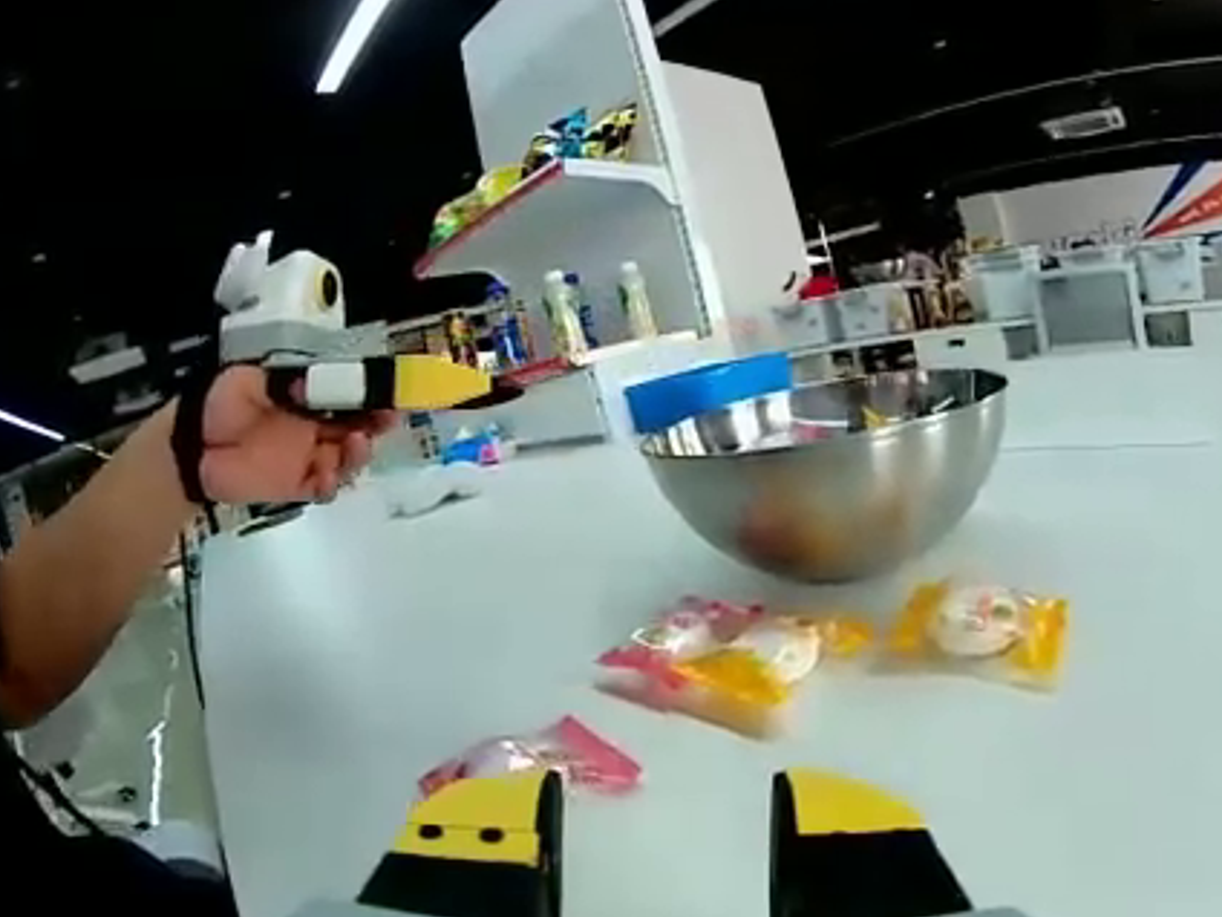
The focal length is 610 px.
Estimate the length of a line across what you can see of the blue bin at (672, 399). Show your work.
Real size ≈ 30.7 cm
Edges: (632, 411), (788, 367)
Apparent size = √((788 - 632)² + (411 - 367)²) = 162 px
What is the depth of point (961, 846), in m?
0.126
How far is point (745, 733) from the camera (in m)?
0.205
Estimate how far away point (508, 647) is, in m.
0.325
